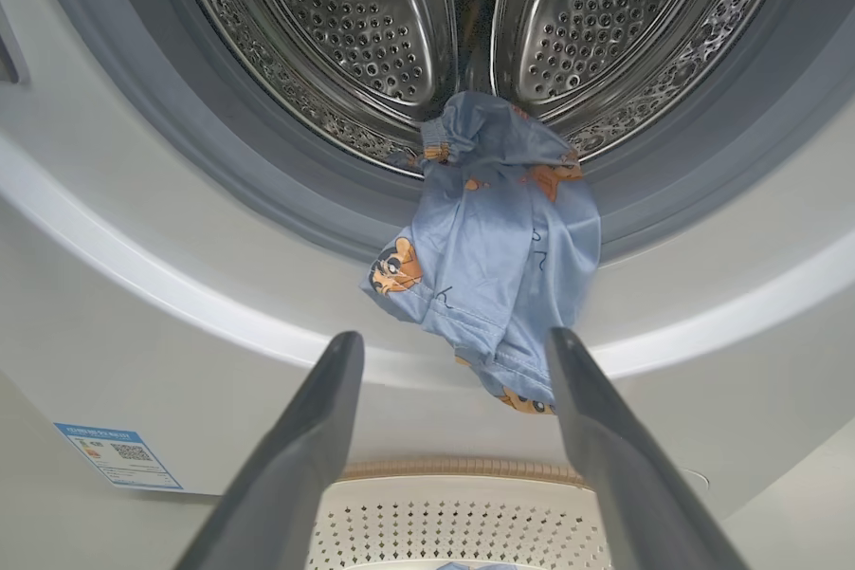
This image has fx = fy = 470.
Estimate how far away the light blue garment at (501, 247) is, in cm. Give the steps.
Physical span ≈ 10.1 cm
Endpoints: (415, 215), (589, 281)
Apparent span = √((589 − 415)² + (281 − 215)²) = 186 px
Depth = focal length × physical span / apparent span = 470 × 10.1 / 186 = 25.5 cm
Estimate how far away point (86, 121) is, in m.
0.192
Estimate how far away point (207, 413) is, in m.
0.316
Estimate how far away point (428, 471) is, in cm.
33.6
